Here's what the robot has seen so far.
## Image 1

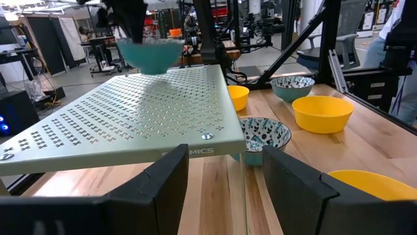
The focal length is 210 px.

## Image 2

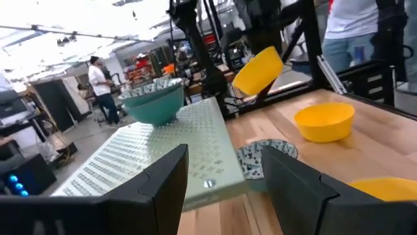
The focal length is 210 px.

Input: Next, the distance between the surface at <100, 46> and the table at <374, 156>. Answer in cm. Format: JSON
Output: {"answer_cm": 499.0}
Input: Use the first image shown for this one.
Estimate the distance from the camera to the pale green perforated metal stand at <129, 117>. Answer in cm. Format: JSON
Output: {"answer_cm": 23.5}
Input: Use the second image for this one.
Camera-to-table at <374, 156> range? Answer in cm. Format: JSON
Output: {"answer_cm": 35.2}
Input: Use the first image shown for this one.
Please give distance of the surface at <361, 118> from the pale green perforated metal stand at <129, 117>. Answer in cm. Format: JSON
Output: {"answer_cm": 49.7}
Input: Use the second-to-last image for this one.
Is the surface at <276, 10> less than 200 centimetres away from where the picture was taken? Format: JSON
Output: {"answer": false}
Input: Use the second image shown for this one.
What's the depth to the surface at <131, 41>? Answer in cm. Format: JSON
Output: {"answer_cm": 438.3}
